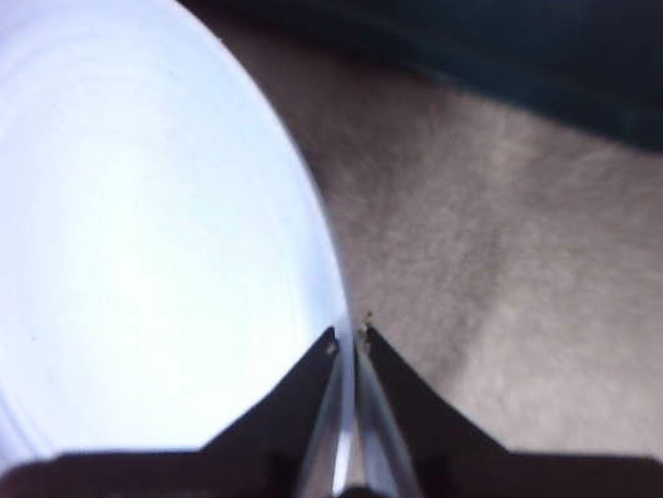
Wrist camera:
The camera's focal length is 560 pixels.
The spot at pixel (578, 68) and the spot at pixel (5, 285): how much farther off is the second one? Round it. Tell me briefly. Roughly 5 cm farther from the camera.
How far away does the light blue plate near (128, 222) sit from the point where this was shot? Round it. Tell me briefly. Estimated at 18 cm.
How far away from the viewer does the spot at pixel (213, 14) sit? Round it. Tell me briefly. 19 cm.
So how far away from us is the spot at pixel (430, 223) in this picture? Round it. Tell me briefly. About 18 cm from the camera.
